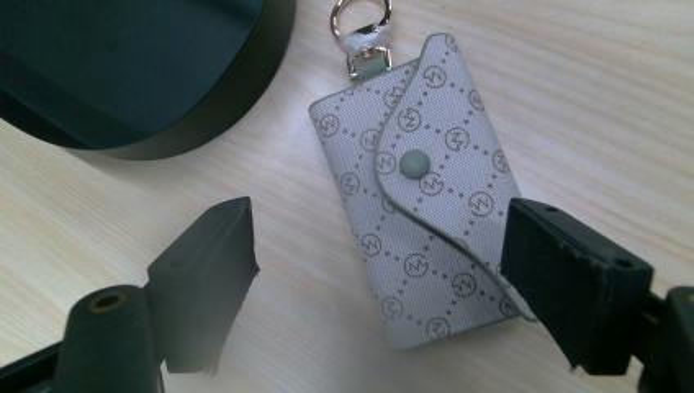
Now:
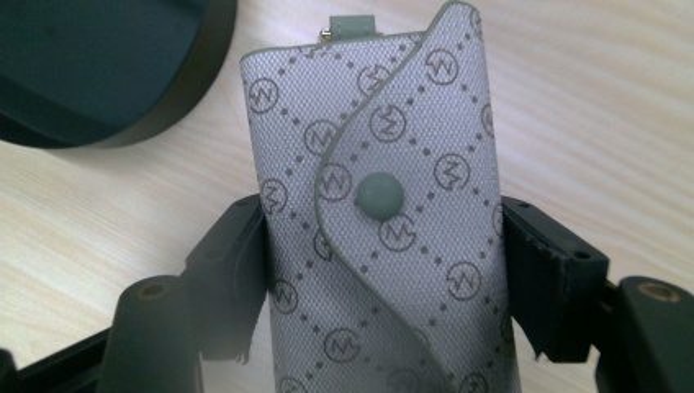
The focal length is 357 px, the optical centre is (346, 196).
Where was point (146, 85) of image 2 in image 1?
[194, 96]
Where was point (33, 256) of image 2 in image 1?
[53, 275]
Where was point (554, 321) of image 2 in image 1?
on the gripper
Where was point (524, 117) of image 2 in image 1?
[621, 132]
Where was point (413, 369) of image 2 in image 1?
moved
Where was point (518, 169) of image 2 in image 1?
[616, 195]
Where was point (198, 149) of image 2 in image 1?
[240, 164]
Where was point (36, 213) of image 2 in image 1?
[65, 228]
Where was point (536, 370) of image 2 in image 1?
out of view
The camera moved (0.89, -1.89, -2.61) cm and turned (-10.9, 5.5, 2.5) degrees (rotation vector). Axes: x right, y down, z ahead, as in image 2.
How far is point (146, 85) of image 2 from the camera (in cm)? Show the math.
In image 1: (194, 96)
Lens distortion: small
Without the rotation = (194, 96) rotated by (10.9, -5.5, -2.5) degrees = (131, 19)
Shift in y = 19 − 85 = -66 px
Pixels from centre = 19 − 196 = -177 px
Depth = (focal length × move down − pixels from centre × move ahead) ÷ shift = (357 × (-1.89) − (-177) × (-2.61)) ÷ (-66) = (-674.73 − 461.97) ÷ (-66) = -1136.7 ÷ (-66) = 17.2 cm
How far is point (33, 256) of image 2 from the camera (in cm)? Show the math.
In image 1: (53, 275)
Lens distortion: small
Without the rotation = (53, 275) rotated by (10.9, -5.5, -2.5) degrees = (3, 224)
Shift in y = 224 − 256 = -32 px
Pixels from centre = 224 − 196 = 28 px
Depth = (focal length × move down − pixels from centre × move ahead) ÷ shift = (357 × (-1.89) − 28 × (-2.61)) ÷ (-32) = (-674.73 − (-73.08)) ÷ (-32) = -601.65 ÷ (-32) = 18.8 cm
